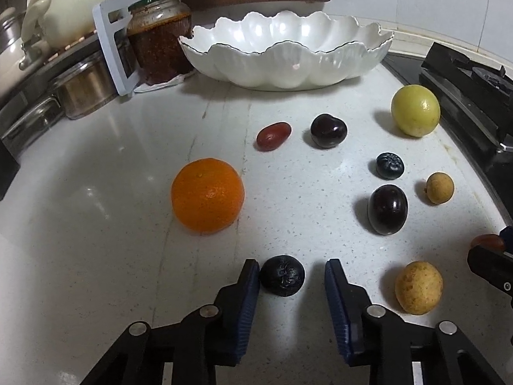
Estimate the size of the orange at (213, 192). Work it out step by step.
Actual size: about 4.4 cm
Edge pixels: (172, 207), (243, 183)
Size in the image = sqrt((243 - 172)^2 + (207 - 183)^2) = 75 px
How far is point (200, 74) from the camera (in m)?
0.320
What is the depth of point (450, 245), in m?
0.137
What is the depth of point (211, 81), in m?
0.295
